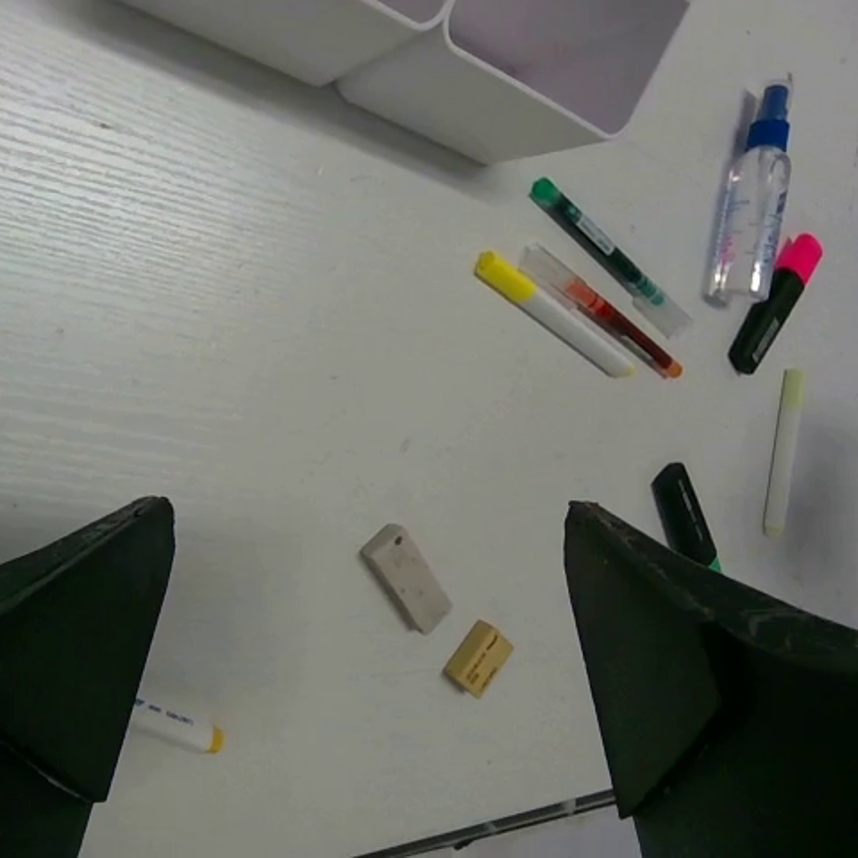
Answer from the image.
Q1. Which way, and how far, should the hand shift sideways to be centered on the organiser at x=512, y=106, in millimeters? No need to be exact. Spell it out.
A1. forty-nine millimetres to the right

